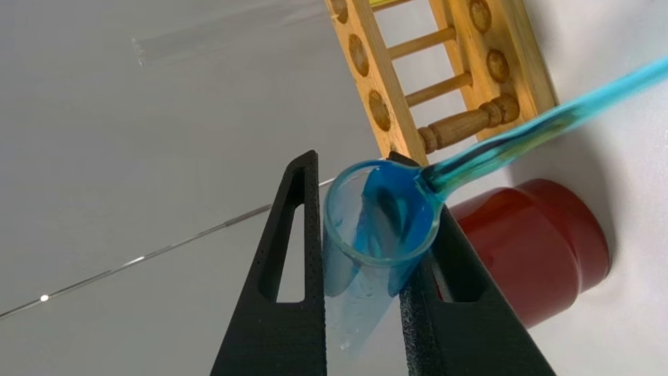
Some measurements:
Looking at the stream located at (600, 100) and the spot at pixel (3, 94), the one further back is the spot at pixel (3, 94).
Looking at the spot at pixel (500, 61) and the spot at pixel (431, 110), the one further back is the spot at pixel (431, 110).
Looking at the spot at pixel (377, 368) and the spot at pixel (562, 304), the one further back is the spot at pixel (377, 368).
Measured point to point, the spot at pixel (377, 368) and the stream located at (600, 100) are 34.6 centimeters apart.
